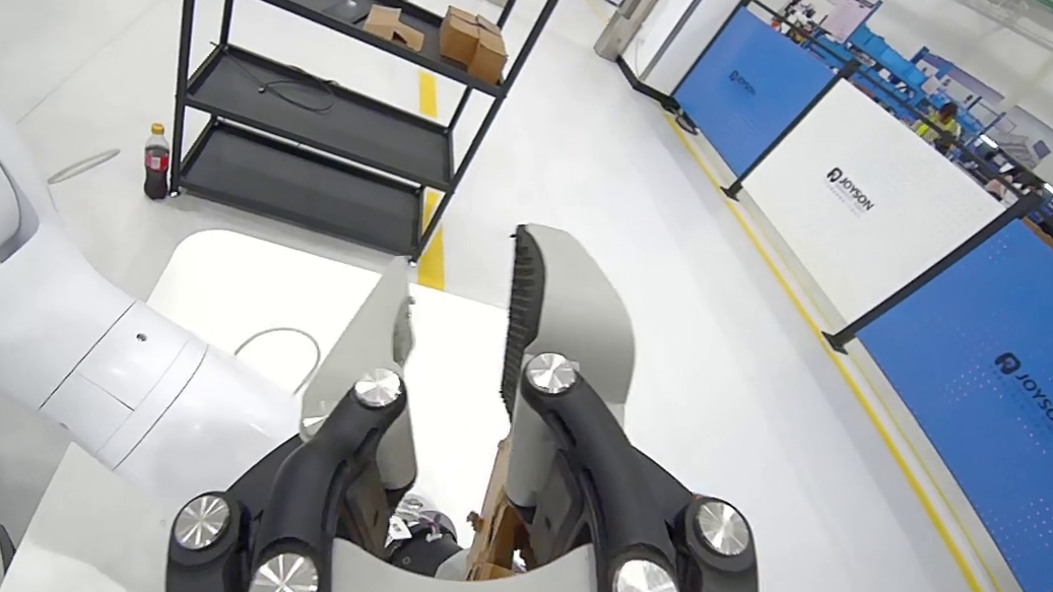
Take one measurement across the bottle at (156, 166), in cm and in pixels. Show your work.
Actual span ≈ 19.3 cm
Opposite edges: (156, 123), (156, 199)
Span in the image = 199 - 123 = 76 px
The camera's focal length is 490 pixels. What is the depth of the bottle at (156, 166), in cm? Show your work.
Depth = focal length × actual span / span in the image = 490 × 19.3 / 76 = 124.4 cm
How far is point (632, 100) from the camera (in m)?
3.78
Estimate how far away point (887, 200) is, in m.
2.48
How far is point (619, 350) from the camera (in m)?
0.10
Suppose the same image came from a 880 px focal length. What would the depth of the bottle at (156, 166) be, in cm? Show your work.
Depth = focal length × actual span / span in the image = 880 × 19.3 / 76 = 223.5 cm
